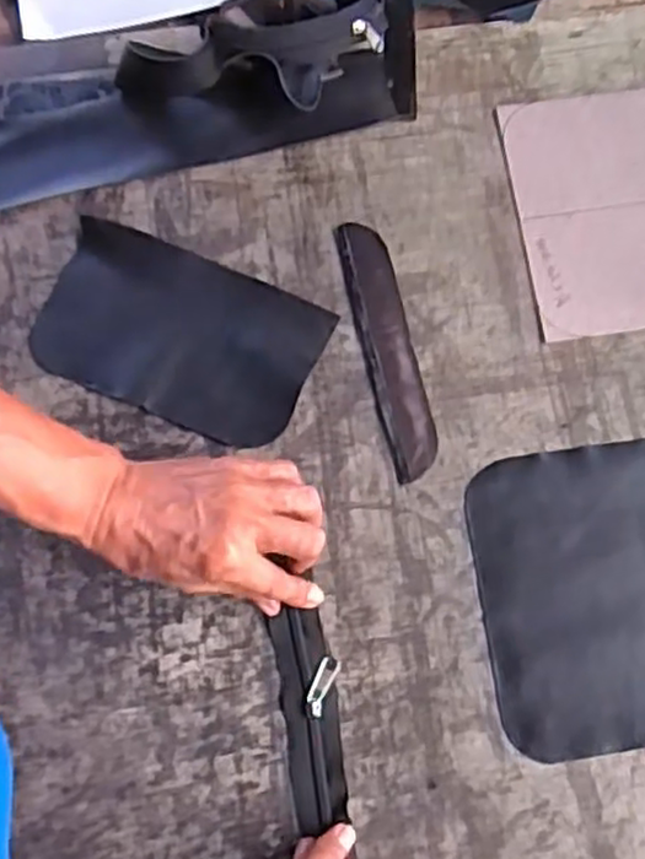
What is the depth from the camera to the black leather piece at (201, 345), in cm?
56.2
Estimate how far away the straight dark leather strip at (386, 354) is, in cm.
55.8
